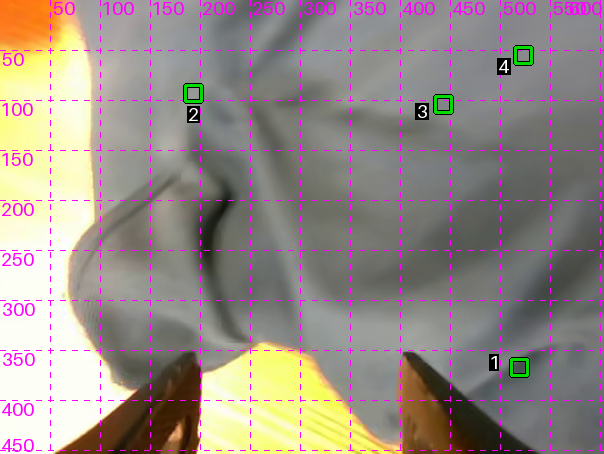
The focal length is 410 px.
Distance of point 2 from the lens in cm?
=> 19.9
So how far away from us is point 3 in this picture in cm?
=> 18.8
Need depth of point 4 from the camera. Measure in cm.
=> 18.3
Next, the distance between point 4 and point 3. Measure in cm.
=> 4.0
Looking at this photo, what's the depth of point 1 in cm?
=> 19.5
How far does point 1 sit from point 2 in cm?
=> 20.6
